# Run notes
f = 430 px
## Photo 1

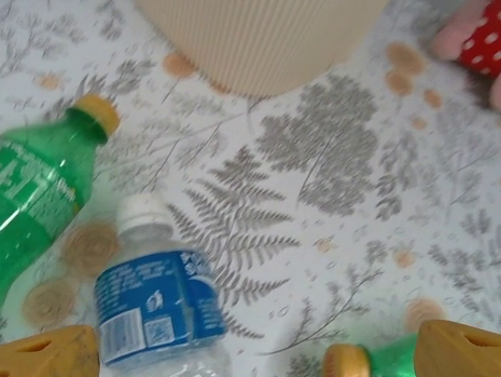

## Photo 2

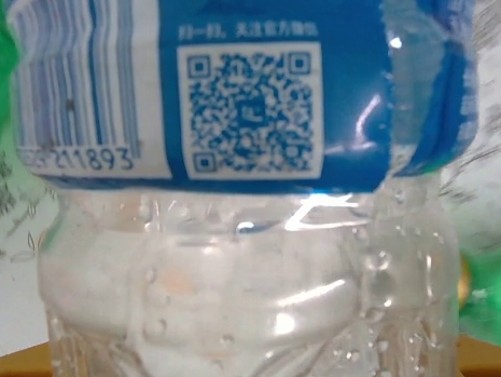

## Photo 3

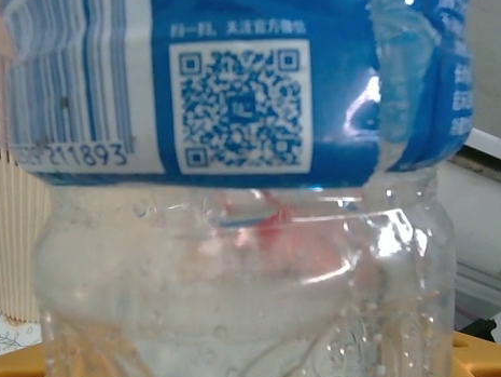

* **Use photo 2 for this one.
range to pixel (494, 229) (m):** 0.22
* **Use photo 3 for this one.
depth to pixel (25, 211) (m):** 0.31
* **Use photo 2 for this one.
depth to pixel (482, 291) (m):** 0.17
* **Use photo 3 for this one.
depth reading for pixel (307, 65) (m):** 0.05
